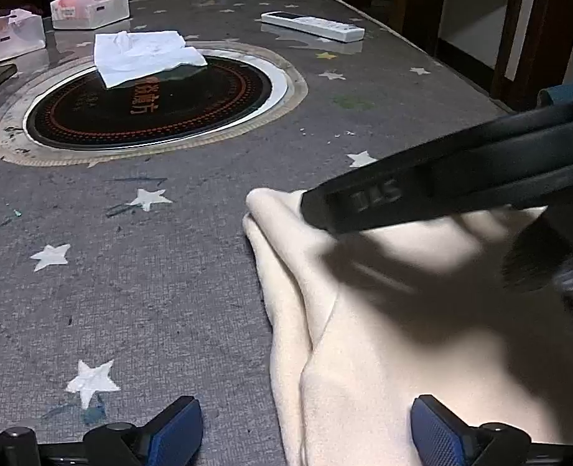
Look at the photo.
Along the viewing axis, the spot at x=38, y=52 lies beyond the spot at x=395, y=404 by forty-three centimetres.
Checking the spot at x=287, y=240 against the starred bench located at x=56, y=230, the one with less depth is the spot at x=287, y=240.
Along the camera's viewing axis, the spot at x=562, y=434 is fourteen centimetres out.
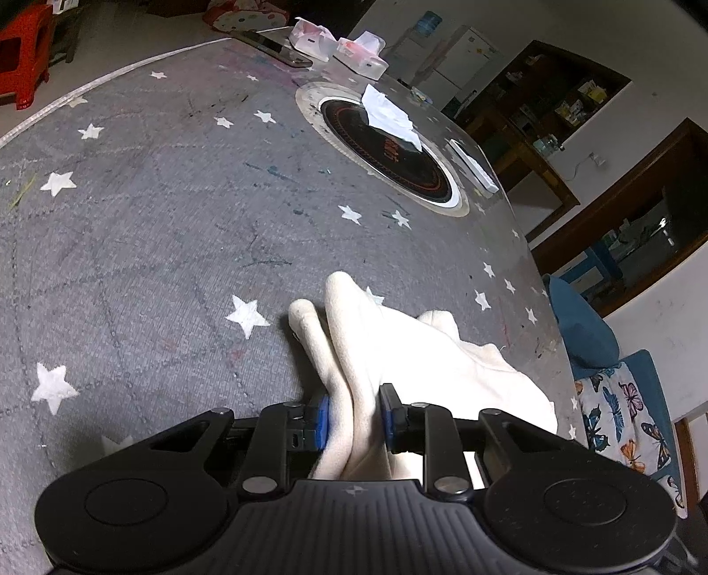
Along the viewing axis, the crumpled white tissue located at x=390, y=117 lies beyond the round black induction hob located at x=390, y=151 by eight centimetres.
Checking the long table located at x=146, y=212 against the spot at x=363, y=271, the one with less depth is the long table located at x=146, y=212.
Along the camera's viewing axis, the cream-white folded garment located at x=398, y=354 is eighteen centimetres out.
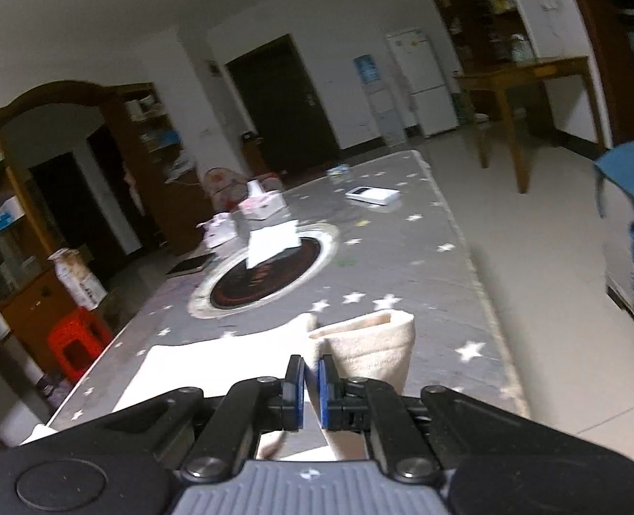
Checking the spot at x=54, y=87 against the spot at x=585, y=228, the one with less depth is the spot at x=585, y=228.
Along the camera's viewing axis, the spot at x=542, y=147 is two hundred fifty-three centimetres out.
